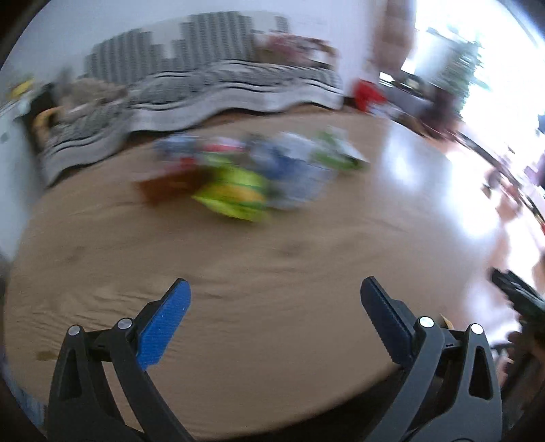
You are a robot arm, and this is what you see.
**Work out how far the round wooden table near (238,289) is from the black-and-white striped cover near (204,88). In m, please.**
It's about 0.884m.

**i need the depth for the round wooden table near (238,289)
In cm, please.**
Close to 19.9cm.

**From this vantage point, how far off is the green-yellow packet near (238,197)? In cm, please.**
Looks like 22.9cm.

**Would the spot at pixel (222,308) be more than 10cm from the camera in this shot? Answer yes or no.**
Yes

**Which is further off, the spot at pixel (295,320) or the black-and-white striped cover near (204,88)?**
The farther one is the black-and-white striped cover near (204,88).

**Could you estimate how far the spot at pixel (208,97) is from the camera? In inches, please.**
The depth is 30.2in.

